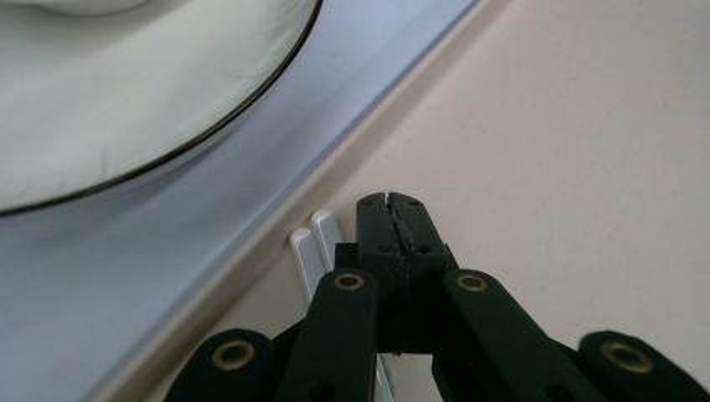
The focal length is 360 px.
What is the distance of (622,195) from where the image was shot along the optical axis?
0.136m

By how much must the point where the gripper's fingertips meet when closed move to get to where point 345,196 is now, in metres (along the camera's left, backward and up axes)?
(0.013, -0.008, 0.009)

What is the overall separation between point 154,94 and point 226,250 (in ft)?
0.190

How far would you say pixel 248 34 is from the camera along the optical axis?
12.6 cm

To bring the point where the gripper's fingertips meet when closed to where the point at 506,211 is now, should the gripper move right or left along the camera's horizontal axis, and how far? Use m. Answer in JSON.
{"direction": "right", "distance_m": 0.044}

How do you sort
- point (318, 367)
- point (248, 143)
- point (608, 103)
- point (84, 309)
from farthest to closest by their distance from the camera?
point (608, 103), point (248, 143), point (84, 309), point (318, 367)

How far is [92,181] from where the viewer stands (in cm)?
10.0

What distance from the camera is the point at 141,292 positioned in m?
0.107

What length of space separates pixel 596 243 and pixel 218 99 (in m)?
0.138

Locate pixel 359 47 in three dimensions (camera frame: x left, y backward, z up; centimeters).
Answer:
(-0.2, -14.9, 6.3)

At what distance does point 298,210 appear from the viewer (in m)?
0.112

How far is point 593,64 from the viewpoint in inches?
6.22

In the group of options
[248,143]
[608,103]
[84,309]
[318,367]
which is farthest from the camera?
[608,103]

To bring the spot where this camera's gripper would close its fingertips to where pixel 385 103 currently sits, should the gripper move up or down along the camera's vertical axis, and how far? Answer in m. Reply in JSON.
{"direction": "up", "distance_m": 0.042}

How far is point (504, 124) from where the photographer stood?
0.141 meters

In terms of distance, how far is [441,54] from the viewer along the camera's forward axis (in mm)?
139

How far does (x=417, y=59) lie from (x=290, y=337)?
0.408 feet

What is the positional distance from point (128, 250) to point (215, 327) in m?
0.037

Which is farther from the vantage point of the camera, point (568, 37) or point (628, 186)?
point (568, 37)

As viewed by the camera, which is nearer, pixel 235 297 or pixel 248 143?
pixel 235 297

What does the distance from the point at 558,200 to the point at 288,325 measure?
4.08 inches

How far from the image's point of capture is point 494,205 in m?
0.128

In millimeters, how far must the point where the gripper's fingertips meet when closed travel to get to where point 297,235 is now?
28

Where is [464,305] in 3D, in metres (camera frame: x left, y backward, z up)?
(-0.019, -0.063, -0.018)

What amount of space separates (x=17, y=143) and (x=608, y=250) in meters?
0.193

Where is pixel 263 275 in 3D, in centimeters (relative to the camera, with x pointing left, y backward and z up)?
(2.8, -10.9, -2.2)

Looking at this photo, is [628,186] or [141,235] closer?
[141,235]
